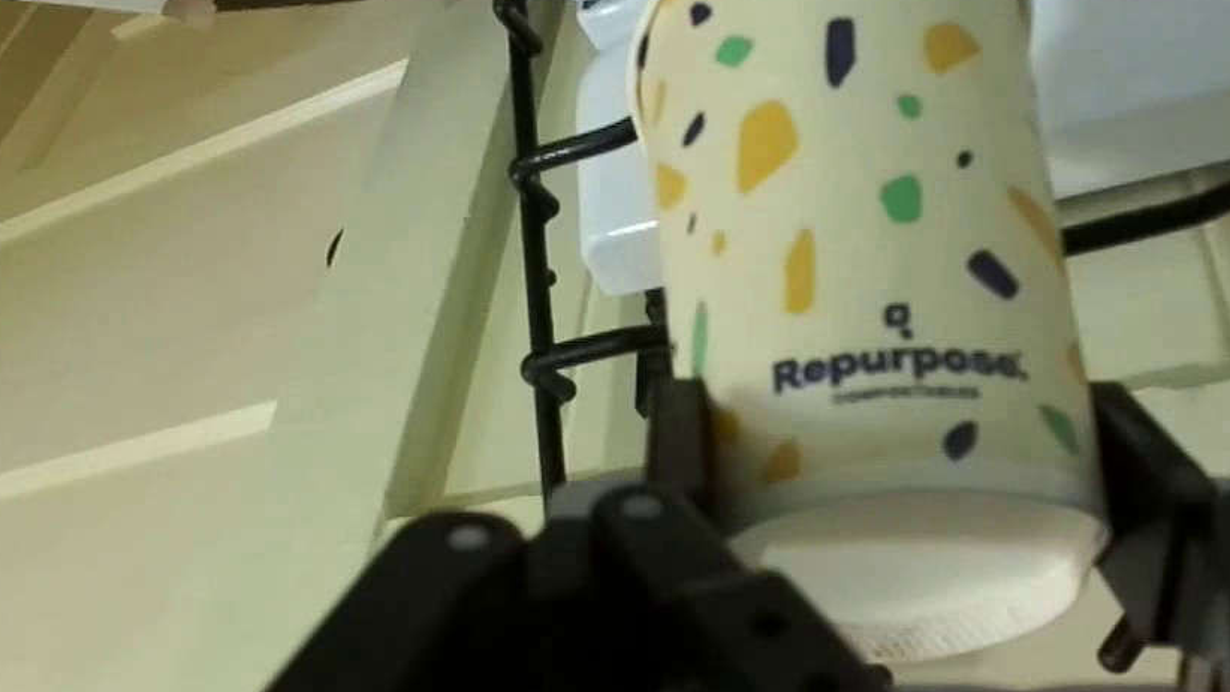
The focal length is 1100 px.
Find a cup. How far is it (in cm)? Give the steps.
Pixel: (828, 80)
Edge pixels: (668, 300), (1060, 241)
Size in pixels = sqrt((1060 - 668)^2 + (300 - 241)^2) = 396 px
Actual size ≈ 6.1 cm
Distance from the camera = focal length * actual size / size in pixels = 1100 * 6.1 / 396 = 16.9 cm
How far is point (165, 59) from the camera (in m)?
1.416
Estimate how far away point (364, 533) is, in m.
0.441
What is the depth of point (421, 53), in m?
0.700
